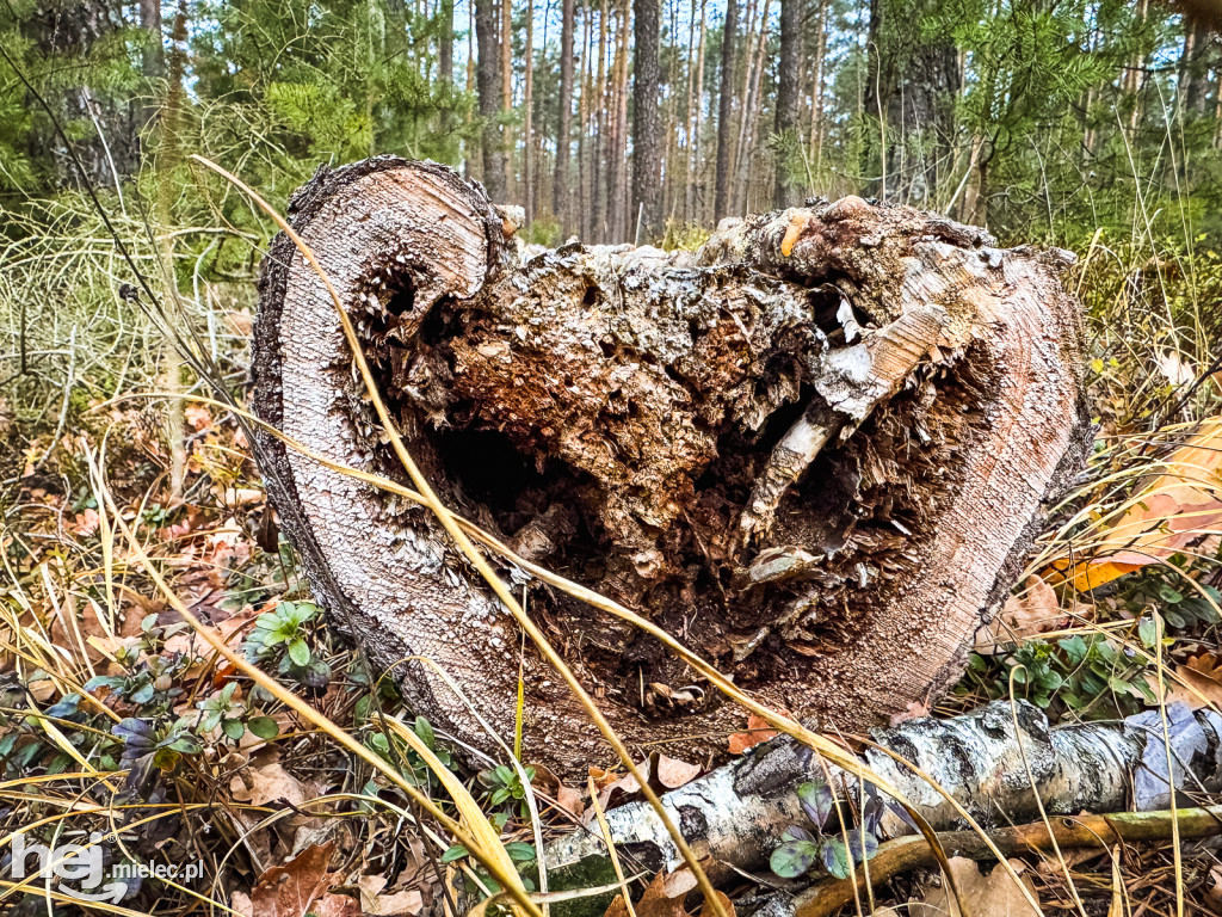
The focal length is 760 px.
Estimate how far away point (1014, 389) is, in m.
0.33
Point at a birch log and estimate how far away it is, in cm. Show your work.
Location: (667, 451)
Endpoints: (252, 402), (1077, 469)
Apparent span = sqrt((1077 - 252)^2 + (469 - 402)^2) = 828 px
Real span ≈ 37.0 cm
Depth = focal length * real span / apparent span = 760 * 37.0 / 828 = 34.0 cm
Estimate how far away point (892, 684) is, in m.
0.36
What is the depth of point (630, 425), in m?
0.34
